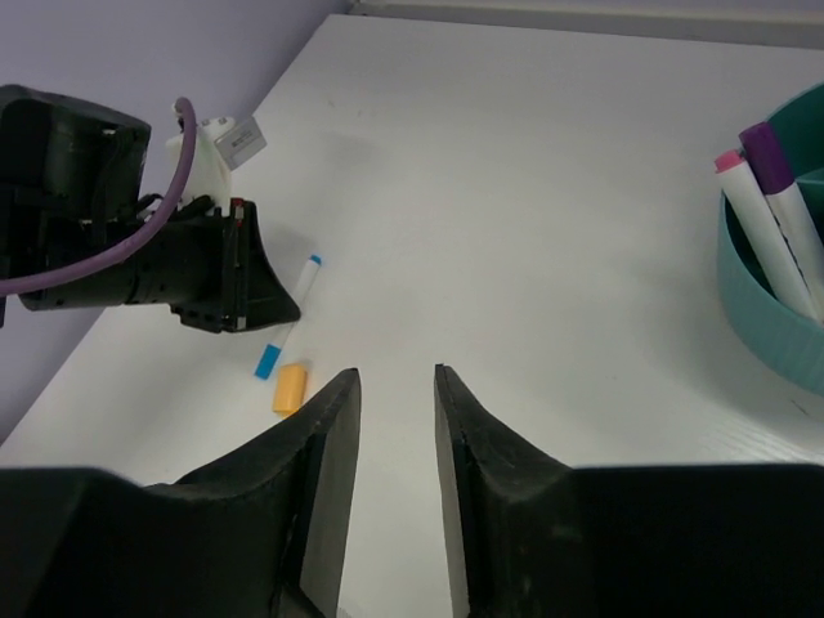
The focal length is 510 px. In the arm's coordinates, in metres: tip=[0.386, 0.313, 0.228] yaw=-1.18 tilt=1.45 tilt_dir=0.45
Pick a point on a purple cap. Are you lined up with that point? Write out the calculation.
Purple cap: pixel (760, 140)
Going straight down, the gripper lands at: (551, 505)
Error right in the picture ≈ 0.135 m
Error up in the picture ≈ 0.113 m
Picture right, in the arm's axes = (cos(yaw), sin(yaw)) = (cos(-1.18), sin(-1.18)) = (0.381, -0.925)
Picture up, in the arm's axes = (-sin(yaw), cos(yaw)) = (0.925, 0.381)
Move = error right × picture right + error up × picture up = 0.135 × (0.381, -0.925) + 0.113 × (0.925, 0.381) = (0.156, -0.082) m
Goal = tip + move = (0.386, 0.313) + (0.156, -0.082) = (0.542, 0.231) m
Length of the move = √(0.156² + (-0.082)²) = 0.176 m
Lined up (within 0.02 m)? 0.176 ≥ 0.02, so no
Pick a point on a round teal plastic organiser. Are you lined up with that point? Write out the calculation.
Round teal plastic organiser: pixel (782, 337)
Going straight down, the gripper lands at: (551, 505)
Error right in the picture ≈ 0.126 m
Error up in the picture ≈ 0.046 m
Picture right, in the arm's axes = (cos(yaw), sin(yaw)) = (cos(-1.18), sin(-1.18)) = (0.381, -0.925)
Picture up, in the arm's axes = (-sin(yaw), cos(yaw)) = (0.925, 0.381)
Move = error right × picture right + error up × picture up = 0.126 × (0.381, -0.925) + 0.046 × (0.925, 0.381) = (0.091, -0.099) m
Goal = tip + move = (0.386, 0.313) + (0.091, -0.099) = (0.477, 0.214) m
Length of the move = √(0.091² + (-0.099)²) = 0.134 m
Lined up (within 0.02 m)? 0.134 ≥ 0.02, so no
